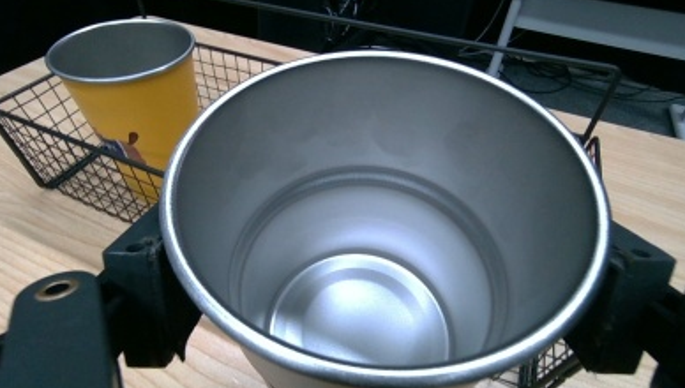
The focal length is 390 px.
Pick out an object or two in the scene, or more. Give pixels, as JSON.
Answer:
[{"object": "steel cup", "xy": [382, 242]}]

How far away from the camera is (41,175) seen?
1.005ft

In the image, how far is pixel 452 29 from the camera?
1484 mm

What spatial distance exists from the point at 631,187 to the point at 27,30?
1.39 m

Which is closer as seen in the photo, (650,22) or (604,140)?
(604,140)

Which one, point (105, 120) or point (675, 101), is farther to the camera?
point (675, 101)

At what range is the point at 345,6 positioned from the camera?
1.76 metres

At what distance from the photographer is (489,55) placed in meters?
1.81

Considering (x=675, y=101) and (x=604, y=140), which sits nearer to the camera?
(x=604, y=140)

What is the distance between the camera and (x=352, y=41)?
1.76 meters

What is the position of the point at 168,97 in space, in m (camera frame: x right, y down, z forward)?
(-0.106, -0.059, 0.229)

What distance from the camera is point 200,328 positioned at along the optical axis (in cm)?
22.4

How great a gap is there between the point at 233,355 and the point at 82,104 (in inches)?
6.74

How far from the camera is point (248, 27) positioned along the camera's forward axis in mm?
1376

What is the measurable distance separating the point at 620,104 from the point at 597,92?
0.11 meters

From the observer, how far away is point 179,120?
24.6 cm

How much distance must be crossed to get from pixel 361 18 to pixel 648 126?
128.8 cm

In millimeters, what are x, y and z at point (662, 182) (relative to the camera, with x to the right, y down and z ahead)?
(270, -10, 329)
